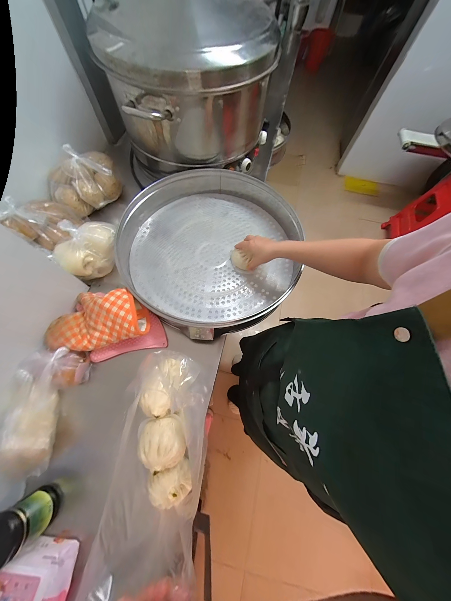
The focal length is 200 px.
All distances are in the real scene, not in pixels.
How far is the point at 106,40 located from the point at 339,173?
225.5 cm

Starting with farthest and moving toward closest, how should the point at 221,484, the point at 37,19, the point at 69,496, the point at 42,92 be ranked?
the point at 221,484 → the point at 42,92 → the point at 37,19 → the point at 69,496

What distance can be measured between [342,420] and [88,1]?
1.249 metres

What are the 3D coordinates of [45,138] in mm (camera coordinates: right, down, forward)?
(-673, -604, 735)

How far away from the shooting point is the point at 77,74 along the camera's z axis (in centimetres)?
63.6

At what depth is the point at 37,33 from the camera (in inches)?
21.77

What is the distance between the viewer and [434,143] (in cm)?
124.6

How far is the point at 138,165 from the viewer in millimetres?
736

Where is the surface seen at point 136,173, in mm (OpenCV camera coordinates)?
(-337, -478, 744)

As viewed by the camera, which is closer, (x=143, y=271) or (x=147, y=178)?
(x=143, y=271)

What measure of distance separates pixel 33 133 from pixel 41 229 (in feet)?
1.692

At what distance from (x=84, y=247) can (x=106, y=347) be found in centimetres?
27.2

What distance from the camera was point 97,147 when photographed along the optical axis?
0.804 meters

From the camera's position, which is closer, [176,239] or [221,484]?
[176,239]

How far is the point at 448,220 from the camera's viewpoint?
0.660 feet

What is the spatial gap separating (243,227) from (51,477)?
80.3cm

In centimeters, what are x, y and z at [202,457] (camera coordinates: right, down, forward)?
(-3.7, 25.1, 31.5)

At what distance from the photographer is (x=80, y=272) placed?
52.4cm

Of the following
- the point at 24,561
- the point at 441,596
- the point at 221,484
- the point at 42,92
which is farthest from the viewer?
the point at 221,484

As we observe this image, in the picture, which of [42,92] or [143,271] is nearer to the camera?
[143,271]

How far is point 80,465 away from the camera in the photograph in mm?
473

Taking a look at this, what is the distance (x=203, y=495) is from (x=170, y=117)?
1.569 meters

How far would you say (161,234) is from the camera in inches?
25.14
